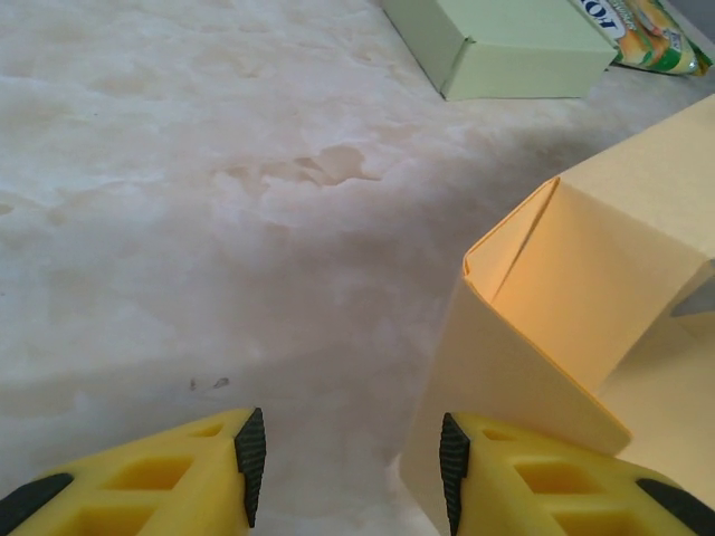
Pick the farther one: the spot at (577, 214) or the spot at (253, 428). The spot at (577, 214) is deeper.
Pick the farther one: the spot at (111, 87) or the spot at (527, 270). The spot at (111, 87) is deeper.
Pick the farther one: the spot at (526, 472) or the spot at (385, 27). The spot at (385, 27) is deeper.
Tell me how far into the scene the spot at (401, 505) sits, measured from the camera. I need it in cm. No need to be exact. About 15 cm from the camera.
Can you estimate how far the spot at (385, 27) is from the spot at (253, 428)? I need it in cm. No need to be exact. About 32 cm.
